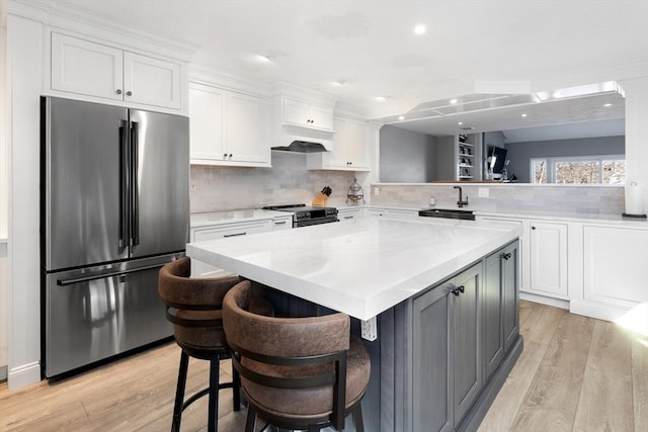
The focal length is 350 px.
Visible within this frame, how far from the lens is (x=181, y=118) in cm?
286

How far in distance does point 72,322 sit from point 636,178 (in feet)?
16.2

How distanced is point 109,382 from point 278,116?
300 cm

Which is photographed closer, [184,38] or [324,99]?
[184,38]

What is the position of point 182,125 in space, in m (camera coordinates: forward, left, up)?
(2.86, 1.16, 0.74)

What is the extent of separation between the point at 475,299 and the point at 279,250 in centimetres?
102

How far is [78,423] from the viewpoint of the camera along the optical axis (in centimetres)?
188

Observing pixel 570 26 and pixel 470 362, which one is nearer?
pixel 470 362

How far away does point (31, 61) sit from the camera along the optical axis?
220 centimetres

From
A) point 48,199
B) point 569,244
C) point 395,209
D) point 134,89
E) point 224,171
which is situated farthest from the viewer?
point 395,209

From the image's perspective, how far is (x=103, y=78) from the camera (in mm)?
2482

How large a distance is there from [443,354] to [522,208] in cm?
341

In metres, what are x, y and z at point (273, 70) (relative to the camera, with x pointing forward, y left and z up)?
(3.61, 0.52, 1.51)

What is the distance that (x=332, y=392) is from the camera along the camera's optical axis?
105cm

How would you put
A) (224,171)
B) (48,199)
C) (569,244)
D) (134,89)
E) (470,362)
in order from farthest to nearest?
(224,171)
(569,244)
(134,89)
(48,199)
(470,362)

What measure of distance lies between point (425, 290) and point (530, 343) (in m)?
2.02

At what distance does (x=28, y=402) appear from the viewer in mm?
2072

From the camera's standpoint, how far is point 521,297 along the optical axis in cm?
386

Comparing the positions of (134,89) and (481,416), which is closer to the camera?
(481,416)

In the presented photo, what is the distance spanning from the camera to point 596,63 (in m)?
3.38

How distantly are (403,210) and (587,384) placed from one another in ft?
9.88

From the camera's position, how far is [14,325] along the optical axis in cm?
219

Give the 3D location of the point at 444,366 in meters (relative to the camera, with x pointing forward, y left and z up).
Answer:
(1.49, -0.52, -0.65)
